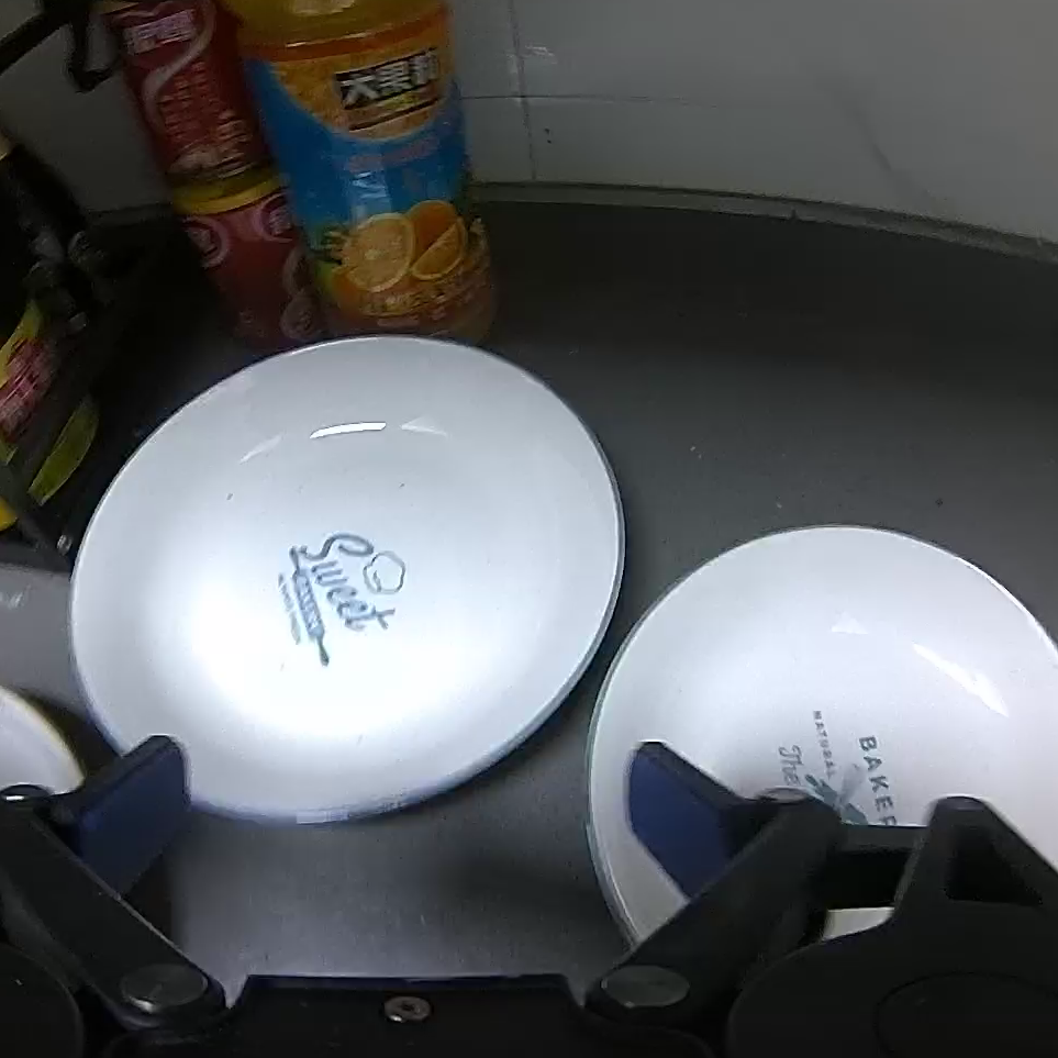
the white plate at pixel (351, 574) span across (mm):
196
